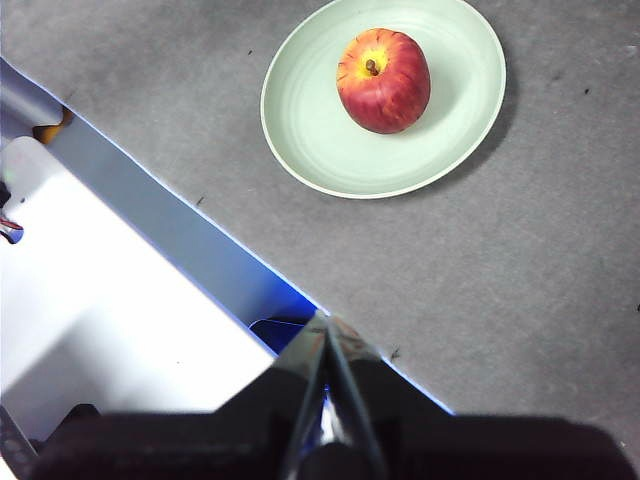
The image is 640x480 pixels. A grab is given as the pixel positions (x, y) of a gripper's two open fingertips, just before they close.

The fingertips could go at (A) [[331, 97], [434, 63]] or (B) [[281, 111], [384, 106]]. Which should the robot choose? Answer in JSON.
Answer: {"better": "A", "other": "finger_hits_object"}

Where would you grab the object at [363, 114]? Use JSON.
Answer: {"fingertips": [[327, 101], [441, 69]]}

